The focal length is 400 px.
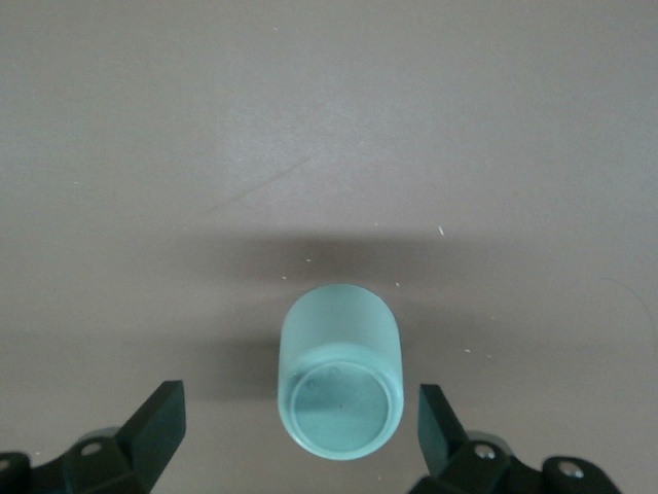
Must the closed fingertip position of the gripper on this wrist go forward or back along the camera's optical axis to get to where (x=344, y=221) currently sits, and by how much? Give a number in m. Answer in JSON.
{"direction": "forward", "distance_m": 0.084}

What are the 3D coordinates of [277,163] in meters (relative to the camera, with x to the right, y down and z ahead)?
(-0.033, -0.052, 0.243)

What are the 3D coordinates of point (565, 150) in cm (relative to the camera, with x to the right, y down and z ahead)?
(14.3, -6.0, 24.0)

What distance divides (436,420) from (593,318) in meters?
0.190

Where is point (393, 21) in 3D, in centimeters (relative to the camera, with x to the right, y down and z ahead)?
(3.6, -13.4, 23.2)

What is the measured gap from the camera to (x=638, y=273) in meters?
0.249

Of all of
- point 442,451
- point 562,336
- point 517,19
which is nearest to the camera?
point 442,451

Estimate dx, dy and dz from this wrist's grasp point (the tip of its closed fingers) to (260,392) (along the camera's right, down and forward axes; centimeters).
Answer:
(-3.6, 3.5, 9.8)

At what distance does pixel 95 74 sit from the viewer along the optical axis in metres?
0.238

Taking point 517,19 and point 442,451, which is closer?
point 442,451

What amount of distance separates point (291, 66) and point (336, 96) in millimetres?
32

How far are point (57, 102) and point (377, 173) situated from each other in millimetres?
200

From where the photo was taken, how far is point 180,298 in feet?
0.835

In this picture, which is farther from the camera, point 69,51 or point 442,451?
point 69,51

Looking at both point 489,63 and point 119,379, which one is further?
point 119,379

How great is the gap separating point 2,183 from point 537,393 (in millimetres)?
368

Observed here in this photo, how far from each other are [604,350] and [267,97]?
267 mm

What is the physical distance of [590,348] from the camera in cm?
25.6

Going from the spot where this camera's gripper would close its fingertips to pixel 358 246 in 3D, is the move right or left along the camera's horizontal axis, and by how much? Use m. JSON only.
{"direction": "right", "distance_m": 0.027}

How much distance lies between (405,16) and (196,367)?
0.831 feet

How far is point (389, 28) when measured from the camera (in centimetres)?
23.3

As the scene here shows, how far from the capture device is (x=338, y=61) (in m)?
0.235

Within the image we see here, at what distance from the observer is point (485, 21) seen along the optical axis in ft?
0.760

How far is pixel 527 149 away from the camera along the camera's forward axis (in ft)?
0.789

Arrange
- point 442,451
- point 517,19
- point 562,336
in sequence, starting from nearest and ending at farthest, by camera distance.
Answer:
1. point 442,451
2. point 517,19
3. point 562,336

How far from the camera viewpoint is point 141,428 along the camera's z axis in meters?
0.116

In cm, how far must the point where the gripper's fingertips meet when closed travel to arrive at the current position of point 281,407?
1.8
